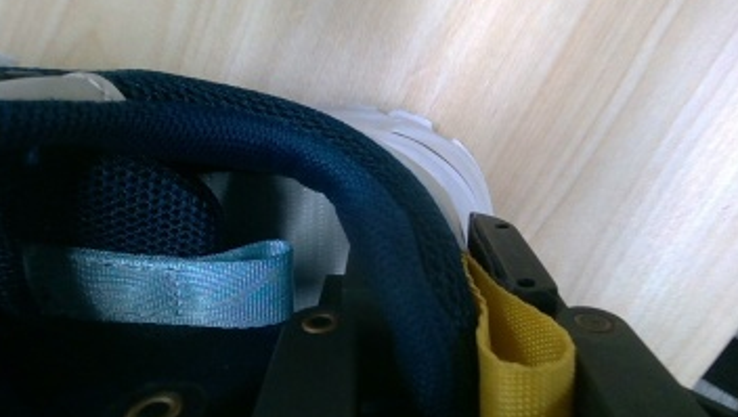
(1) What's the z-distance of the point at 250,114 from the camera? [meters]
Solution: 0.089 m from the camera.
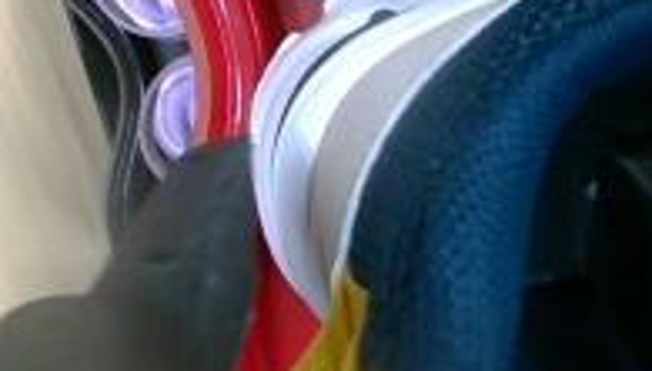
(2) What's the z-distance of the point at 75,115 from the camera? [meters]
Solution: 0.442 m from the camera.
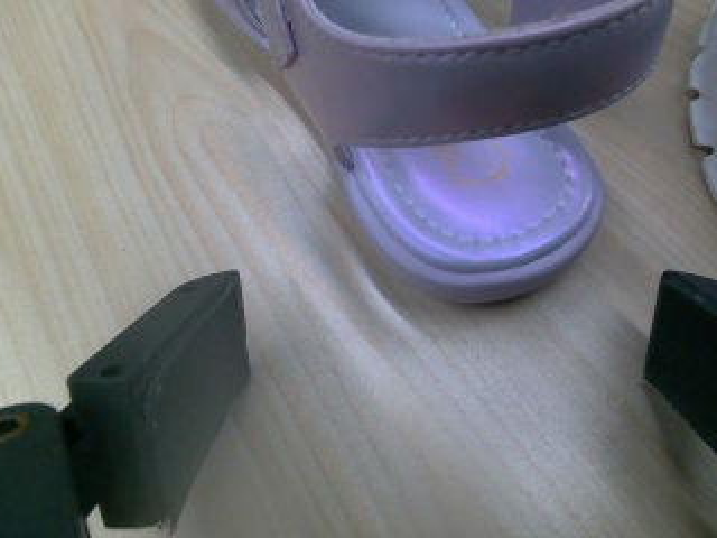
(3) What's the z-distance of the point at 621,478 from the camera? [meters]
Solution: 0.087 m from the camera.
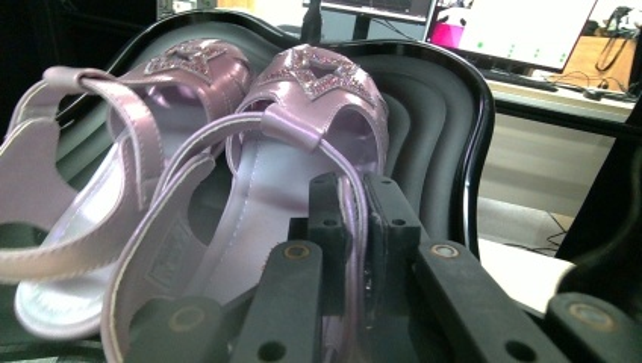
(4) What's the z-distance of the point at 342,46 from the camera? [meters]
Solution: 0.258 m from the camera.
